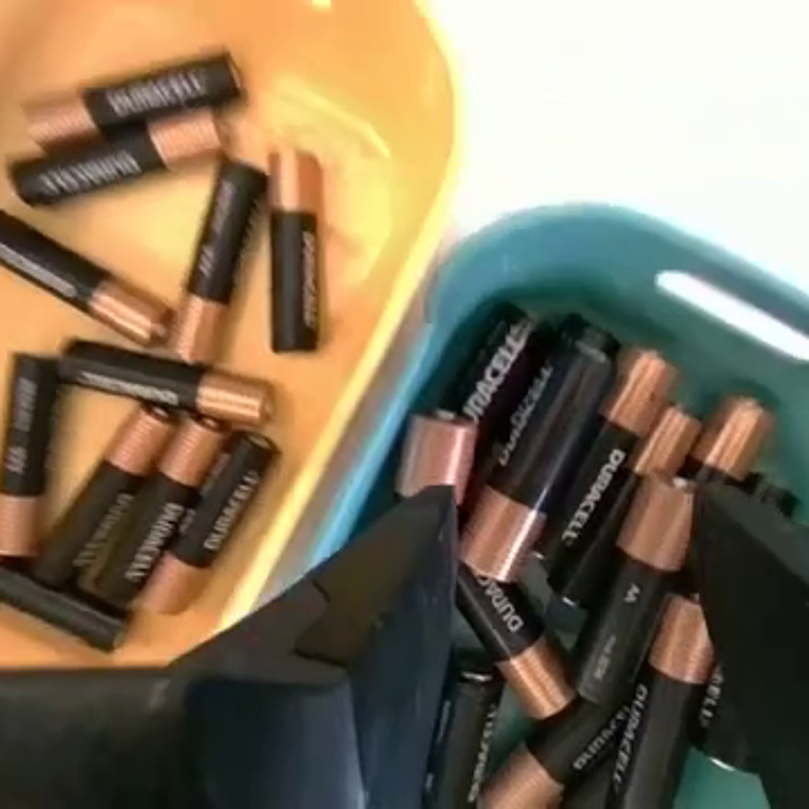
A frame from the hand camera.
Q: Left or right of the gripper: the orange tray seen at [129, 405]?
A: Left.
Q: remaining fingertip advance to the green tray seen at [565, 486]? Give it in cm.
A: 3.9 cm.
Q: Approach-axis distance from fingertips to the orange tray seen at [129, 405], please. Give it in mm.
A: 51 mm.
